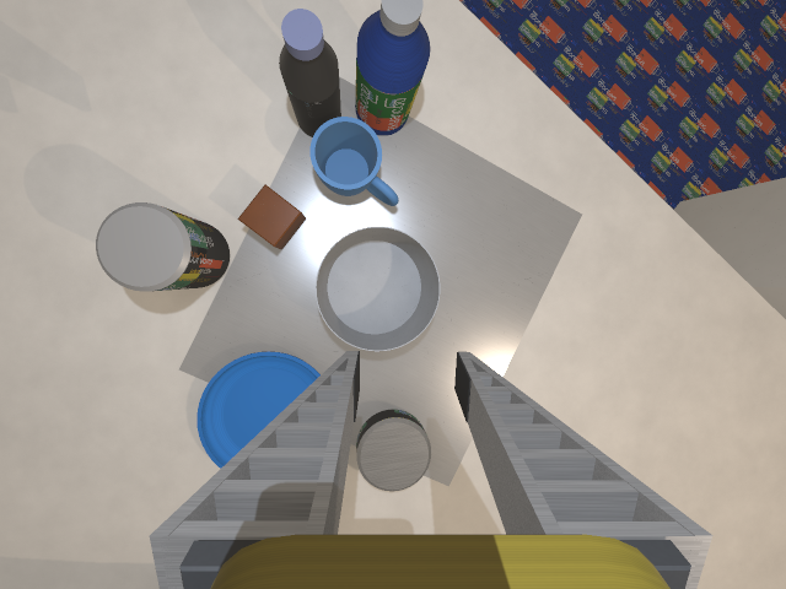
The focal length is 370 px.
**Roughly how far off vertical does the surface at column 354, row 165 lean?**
90 degrees

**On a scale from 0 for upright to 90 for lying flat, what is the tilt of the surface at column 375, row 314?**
90 degrees

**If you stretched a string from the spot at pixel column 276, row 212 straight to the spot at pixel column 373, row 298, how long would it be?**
142 mm

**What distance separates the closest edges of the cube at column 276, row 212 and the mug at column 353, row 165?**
37 mm

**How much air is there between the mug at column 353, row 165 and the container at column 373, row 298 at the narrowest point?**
30 mm

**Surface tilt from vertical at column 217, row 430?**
68 degrees

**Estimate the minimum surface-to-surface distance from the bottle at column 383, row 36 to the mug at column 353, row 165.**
17 mm

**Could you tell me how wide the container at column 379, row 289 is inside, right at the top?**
123 mm

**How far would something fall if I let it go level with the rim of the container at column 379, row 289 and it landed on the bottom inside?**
62 mm

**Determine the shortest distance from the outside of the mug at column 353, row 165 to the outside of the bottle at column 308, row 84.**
8 mm

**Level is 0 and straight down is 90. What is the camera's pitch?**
83 degrees

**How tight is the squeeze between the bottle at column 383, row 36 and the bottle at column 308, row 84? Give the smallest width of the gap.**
17 mm

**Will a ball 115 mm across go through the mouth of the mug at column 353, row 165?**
no

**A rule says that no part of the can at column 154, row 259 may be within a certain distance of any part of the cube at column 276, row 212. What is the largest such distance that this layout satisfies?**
30 mm

